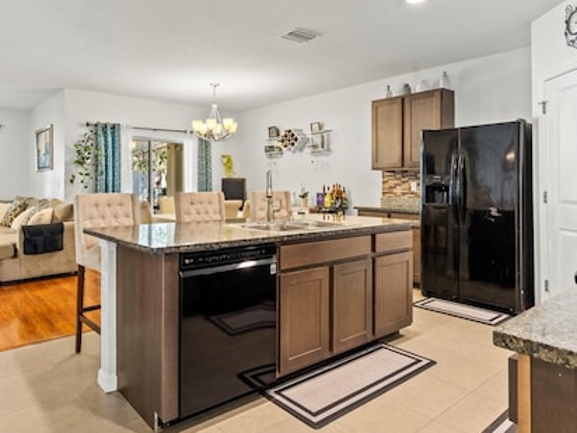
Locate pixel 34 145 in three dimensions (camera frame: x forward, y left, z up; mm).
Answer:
(7042, 4676, 1311)

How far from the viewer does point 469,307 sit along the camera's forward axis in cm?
437

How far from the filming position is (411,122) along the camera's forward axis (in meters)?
5.18

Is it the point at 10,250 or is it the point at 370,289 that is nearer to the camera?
the point at 370,289

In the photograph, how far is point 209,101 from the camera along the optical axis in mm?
7000

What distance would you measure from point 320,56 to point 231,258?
10.8ft

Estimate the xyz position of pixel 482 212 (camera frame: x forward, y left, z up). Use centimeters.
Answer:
(422, -178, 6)

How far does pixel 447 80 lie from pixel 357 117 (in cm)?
135

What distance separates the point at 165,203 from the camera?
642 centimetres

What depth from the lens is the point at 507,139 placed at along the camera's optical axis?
402 centimetres

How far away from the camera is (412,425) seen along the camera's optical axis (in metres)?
2.24

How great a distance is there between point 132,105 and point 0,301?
12.1ft

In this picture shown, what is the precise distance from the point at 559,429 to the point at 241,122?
768 cm

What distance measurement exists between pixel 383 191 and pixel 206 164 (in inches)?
127

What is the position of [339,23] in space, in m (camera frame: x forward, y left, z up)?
(3.70, -0.44, 1.72)

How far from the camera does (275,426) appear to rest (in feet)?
6.95

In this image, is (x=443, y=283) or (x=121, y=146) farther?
(x=121, y=146)

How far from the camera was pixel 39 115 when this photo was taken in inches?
266

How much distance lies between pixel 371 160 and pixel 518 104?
1711mm

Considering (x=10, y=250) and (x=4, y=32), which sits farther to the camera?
(x=10, y=250)

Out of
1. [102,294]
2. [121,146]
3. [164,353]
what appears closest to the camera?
[164,353]

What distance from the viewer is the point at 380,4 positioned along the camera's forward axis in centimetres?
336

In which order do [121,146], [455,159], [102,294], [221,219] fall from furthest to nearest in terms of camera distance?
[121,146], [455,159], [221,219], [102,294]
